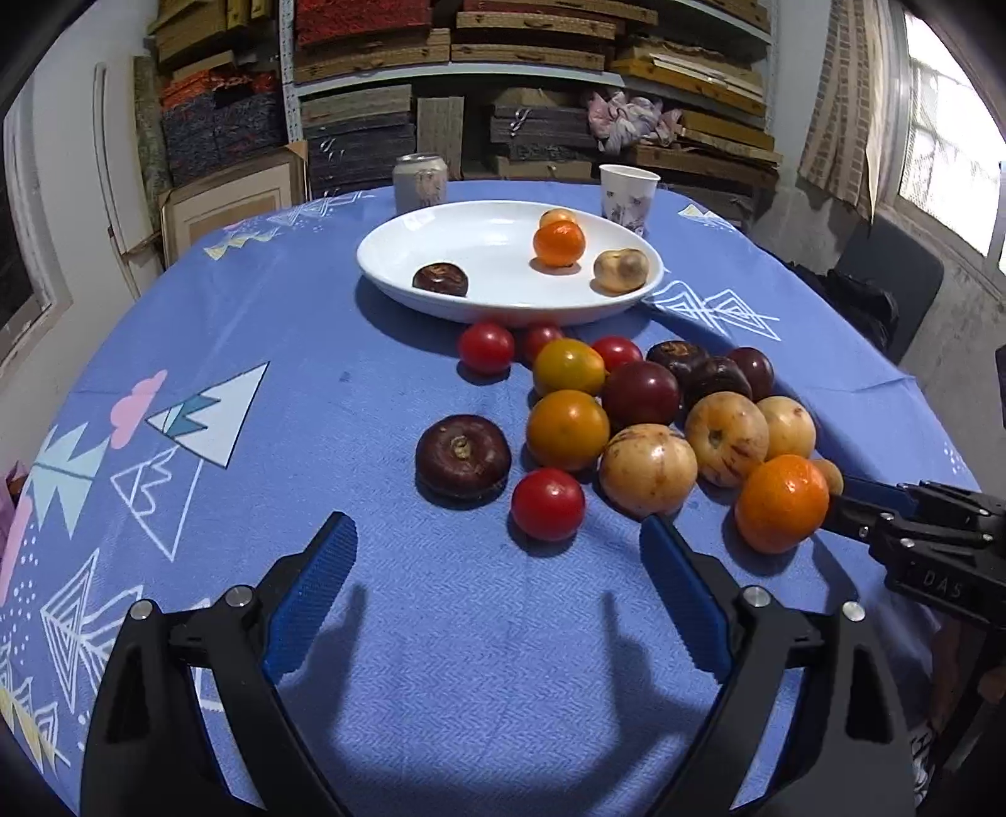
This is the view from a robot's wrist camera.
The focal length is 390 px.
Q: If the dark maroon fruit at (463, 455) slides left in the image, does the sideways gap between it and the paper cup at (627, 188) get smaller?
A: no
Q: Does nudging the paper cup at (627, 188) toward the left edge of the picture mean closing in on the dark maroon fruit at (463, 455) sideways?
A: yes
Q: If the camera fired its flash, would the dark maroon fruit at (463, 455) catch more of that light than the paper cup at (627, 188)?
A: yes
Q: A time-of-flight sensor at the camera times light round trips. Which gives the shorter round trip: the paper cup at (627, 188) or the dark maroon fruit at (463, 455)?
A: the dark maroon fruit
